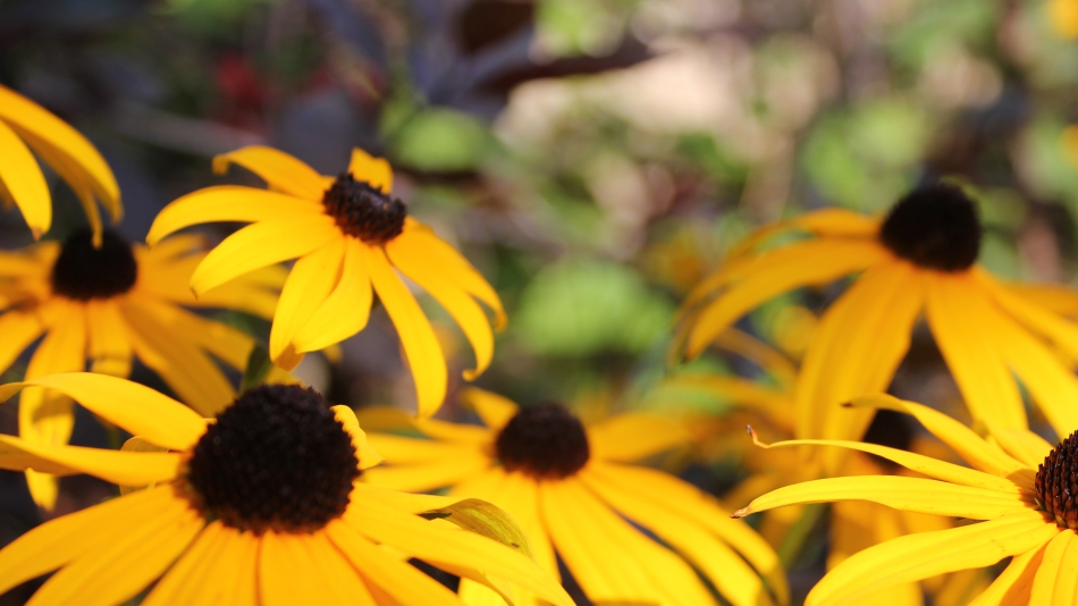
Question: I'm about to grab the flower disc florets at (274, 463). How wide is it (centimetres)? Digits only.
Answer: 1.7

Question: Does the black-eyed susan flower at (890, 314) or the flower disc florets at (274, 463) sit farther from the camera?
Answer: black-eyed susan flower

